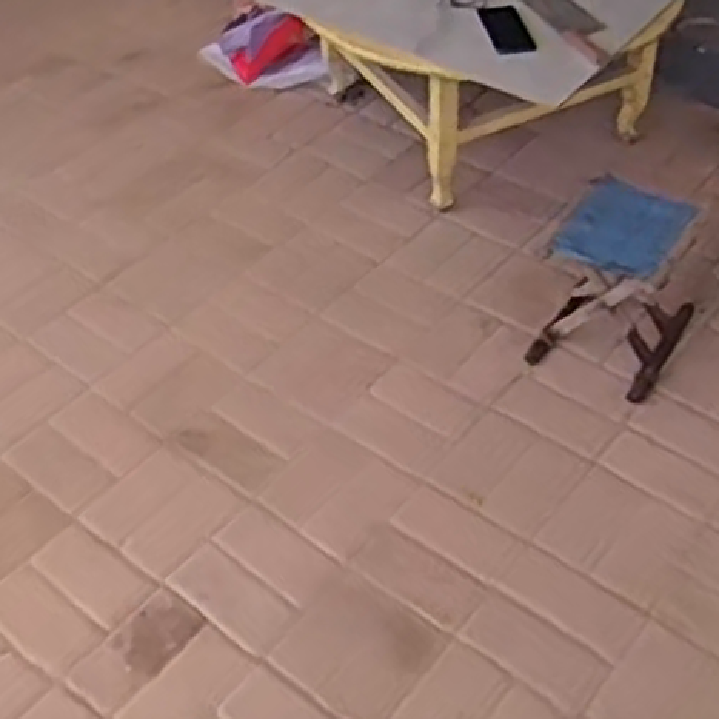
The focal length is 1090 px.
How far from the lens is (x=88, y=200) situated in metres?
2.15

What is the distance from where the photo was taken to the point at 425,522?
1663 mm

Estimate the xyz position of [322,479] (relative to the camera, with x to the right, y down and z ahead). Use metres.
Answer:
(-0.058, 0.184, 1.719)

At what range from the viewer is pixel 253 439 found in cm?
177.1

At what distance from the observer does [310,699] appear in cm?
148.4

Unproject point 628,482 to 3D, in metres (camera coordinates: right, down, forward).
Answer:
(0.413, 0.186, 1.701)

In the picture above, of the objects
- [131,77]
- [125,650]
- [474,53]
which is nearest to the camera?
[125,650]

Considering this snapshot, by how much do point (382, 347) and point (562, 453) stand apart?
13.92 inches

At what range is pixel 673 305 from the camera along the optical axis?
6.247 ft

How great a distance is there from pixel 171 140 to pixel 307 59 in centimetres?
33.8

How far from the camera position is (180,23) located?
247.9 cm

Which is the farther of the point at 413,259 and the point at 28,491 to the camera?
the point at 413,259

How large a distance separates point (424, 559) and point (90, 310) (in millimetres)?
755

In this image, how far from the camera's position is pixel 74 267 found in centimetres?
200.9

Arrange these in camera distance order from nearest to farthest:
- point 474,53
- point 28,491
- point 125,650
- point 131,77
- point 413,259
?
point 125,650, point 28,491, point 474,53, point 413,259, point 131,77

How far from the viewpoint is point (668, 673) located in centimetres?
149.8

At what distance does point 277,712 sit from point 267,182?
1083 mm

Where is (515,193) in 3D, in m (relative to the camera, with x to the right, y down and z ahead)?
(0.307, -0.330, 2.136)

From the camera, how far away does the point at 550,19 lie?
74.91 inches

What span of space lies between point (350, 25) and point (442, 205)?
1.286ft

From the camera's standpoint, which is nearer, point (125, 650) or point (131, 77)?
point (125, 650)

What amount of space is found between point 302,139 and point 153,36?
0.49 m

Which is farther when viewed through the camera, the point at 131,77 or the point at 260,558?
the point at 131,77
